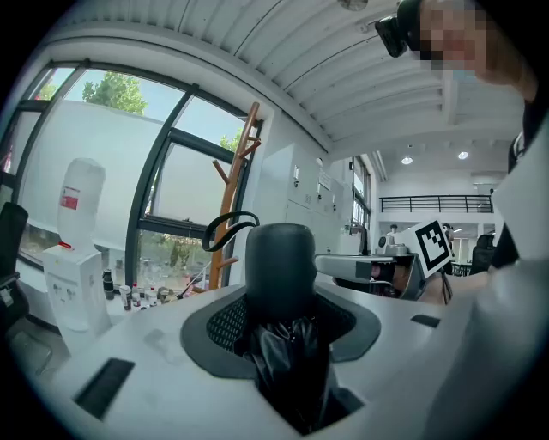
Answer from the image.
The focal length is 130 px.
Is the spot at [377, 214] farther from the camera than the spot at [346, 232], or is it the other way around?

The spot at [377, 214]

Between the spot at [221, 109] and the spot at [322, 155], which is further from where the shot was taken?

The spot at [322, 155]

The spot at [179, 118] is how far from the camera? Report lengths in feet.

3.1 feet

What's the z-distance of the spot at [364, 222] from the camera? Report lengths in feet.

15.7 feet

